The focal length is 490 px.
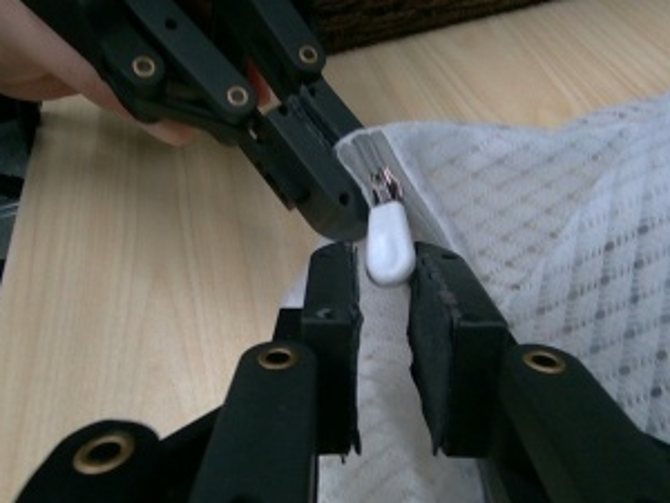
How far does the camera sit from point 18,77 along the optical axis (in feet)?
0.569

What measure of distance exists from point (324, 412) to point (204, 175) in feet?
0.574

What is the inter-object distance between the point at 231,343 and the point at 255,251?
4.0 centimetres

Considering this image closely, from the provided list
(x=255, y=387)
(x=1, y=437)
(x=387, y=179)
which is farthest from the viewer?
(x=1, y=437)

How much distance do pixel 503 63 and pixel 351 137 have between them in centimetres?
15.7

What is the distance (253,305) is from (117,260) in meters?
0.068

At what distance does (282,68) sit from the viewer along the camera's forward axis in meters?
0.139

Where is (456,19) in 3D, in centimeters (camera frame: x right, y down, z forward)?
(6.7, -12.8, 26.4)

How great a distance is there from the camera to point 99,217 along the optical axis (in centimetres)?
22.1

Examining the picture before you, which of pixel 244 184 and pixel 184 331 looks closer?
pixel 184 331

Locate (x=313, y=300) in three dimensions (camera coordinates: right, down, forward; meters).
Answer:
(-0.003, 0.008, 0.077)

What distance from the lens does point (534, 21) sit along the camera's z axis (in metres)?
0.258

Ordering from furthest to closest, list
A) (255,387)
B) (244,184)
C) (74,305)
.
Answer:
(244,184)
(74,305)
(255,387)

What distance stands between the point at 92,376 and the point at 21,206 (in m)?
0.112

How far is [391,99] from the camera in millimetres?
238

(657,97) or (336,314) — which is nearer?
(336,314)

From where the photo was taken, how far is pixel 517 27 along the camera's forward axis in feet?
0.843

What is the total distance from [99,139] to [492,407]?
25.1 cm

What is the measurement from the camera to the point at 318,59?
0.131 meters

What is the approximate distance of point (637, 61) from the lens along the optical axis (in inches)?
8.92

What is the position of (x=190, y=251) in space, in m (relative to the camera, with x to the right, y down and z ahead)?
(-0.059, 0.000, 0.200)

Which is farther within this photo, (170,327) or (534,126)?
(534,126)

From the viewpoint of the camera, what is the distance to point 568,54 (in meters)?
0.238
